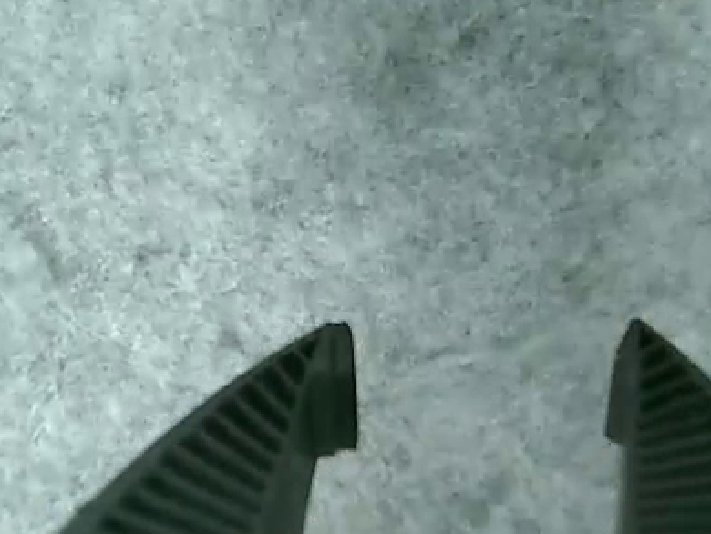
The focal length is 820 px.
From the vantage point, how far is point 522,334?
17.3 centimetres

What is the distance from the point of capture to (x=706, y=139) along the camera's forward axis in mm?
162

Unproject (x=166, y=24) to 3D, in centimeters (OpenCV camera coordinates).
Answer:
(-3.7, -4.8, 16.2)

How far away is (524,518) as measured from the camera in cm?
18.3

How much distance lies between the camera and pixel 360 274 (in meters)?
0.172

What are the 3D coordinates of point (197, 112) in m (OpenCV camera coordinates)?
(-0.032, -0.031, 0.166)

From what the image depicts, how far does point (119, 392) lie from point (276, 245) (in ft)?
0.152

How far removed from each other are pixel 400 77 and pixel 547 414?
7.8 centimetres

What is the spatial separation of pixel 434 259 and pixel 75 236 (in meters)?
0.074

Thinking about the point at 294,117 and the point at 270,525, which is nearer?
the point at 270,525

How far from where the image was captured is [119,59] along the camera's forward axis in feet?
0.538

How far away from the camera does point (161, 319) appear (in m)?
0.176

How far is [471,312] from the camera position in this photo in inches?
6.79

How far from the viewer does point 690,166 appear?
0.164 metres

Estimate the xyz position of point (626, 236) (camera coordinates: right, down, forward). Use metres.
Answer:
(0.056, -0.006, 0.167)

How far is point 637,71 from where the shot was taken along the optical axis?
16.0 cm

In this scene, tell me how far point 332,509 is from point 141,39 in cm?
10.7

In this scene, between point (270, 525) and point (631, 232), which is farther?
point (631, 232)

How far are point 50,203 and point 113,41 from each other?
3.6 cm

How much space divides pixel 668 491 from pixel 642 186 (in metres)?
0.088

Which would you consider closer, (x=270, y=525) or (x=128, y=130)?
(x=270, y=525)
